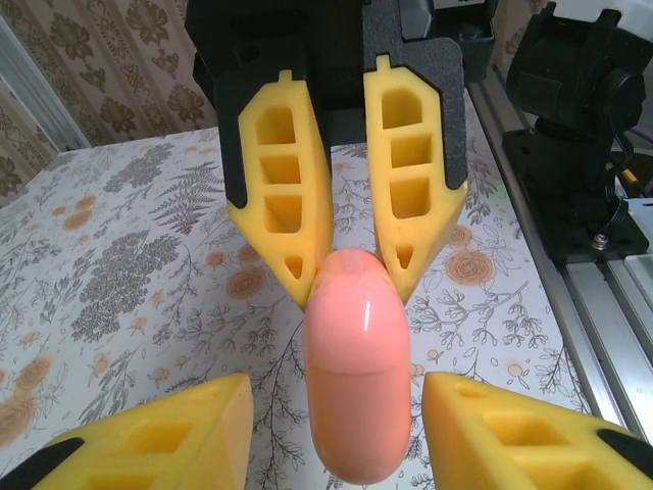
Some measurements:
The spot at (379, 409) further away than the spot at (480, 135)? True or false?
False.

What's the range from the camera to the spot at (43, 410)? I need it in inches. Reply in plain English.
It's about 12.6 inches away.

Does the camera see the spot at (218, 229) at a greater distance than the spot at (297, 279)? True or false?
True.

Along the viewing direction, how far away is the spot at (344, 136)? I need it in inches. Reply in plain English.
Looks like 6.4 inches.

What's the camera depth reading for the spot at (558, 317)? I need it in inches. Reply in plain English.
About 11.4 inches from the camera.

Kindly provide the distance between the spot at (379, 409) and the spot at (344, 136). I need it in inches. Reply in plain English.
Roughly 4.4 inches in a straight line.

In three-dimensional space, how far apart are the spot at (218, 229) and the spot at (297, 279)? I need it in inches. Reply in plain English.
roughly 14.2 inches

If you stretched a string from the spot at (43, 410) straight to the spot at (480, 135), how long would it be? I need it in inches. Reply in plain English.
Somewhere around 20.4 inches.

